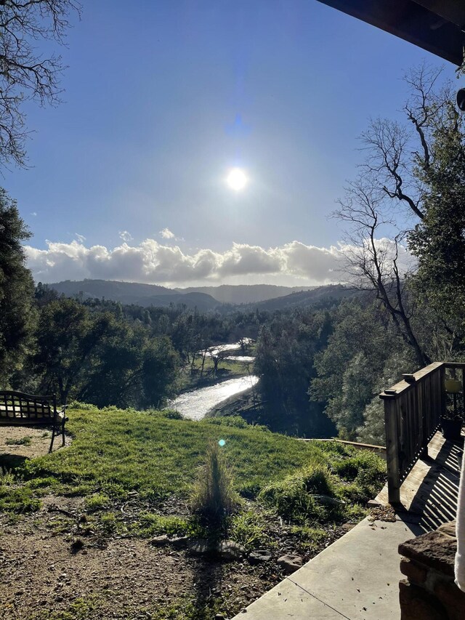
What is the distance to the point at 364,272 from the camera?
48.1 ft

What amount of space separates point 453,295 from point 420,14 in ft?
23.2

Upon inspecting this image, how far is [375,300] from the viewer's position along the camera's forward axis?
17359 millimetres

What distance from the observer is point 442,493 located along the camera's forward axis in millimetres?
3668

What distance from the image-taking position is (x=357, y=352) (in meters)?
23.8

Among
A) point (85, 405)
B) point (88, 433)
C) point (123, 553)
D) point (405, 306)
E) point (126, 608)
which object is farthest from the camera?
point (405, 306)

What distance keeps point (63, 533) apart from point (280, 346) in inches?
1721

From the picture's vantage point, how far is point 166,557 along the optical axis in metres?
3.07

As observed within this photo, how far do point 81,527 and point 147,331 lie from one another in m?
36.3

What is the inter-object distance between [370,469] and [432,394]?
4.53 ft

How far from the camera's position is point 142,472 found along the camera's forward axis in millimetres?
5289

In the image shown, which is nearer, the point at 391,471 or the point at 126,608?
the point at 126,608

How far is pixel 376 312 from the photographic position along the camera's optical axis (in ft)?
73.7

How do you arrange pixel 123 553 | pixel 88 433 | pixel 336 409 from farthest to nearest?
pixel 336 409 → pixel 88 433 → pixel 123 553

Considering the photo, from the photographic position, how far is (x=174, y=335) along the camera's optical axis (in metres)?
58.3

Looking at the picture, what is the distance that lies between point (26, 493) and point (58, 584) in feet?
6.94

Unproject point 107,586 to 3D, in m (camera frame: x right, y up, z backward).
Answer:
(-0.91, -2.02, -2.68)

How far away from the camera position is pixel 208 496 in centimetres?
384

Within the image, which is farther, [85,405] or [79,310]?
[79,310]

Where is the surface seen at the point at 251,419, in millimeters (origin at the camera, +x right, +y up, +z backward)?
(2050, -12057, -40500)

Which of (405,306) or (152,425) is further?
(405,306)

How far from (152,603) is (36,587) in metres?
0.93

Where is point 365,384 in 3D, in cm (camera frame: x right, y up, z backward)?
(768, -427, -2108)
